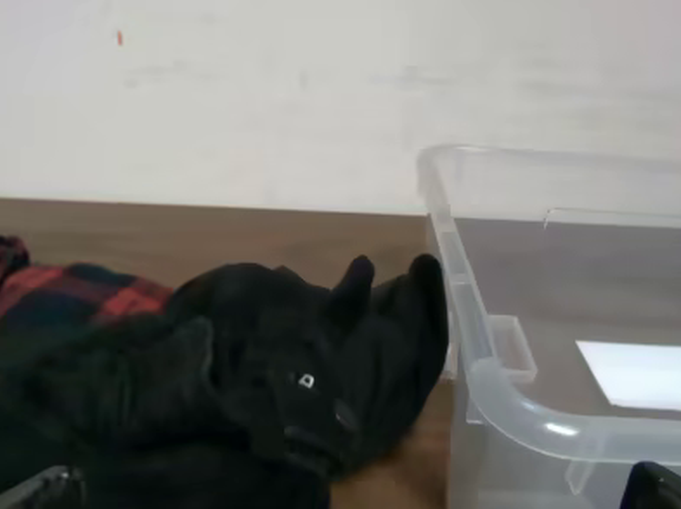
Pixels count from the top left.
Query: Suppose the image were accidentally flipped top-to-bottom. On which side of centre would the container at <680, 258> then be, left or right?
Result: right
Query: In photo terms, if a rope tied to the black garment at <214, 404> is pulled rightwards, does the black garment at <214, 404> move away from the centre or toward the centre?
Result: toward the centre
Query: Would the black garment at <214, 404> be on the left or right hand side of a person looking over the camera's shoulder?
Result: left
